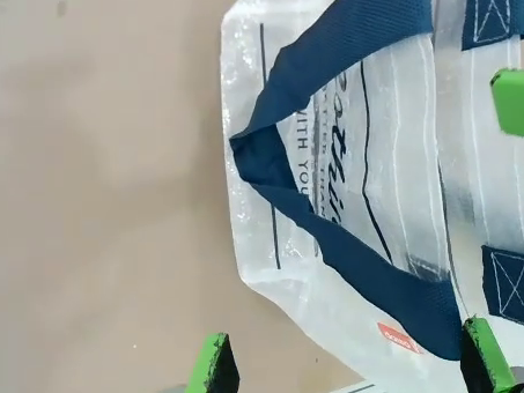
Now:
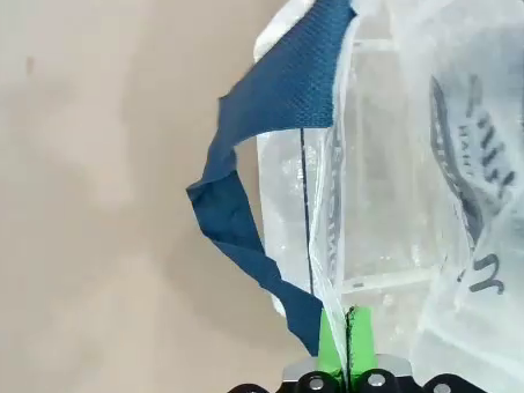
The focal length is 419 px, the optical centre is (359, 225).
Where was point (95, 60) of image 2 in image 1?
[122, 4]
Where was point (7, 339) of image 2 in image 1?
[19, 272]
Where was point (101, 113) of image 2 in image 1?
[125, 53]
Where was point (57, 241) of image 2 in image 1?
[75, 174]
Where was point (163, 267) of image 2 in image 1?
[178, 203]
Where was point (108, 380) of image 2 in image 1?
[116, 316]
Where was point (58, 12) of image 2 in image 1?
out of view
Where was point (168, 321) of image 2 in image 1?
[179, 258]
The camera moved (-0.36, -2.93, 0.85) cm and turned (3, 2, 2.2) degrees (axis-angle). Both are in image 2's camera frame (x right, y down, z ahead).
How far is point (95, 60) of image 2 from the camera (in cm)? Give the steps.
Same point in image 1: (122, 4)
Lens distortion: too large to triangulate
Depth by eye ≈ 25.4 cm
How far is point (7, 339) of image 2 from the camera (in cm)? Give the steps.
Same point in image 1: (19, 272)
Lens distortion: too large to triangulate
Depth by eye ≈ 24.5 cm
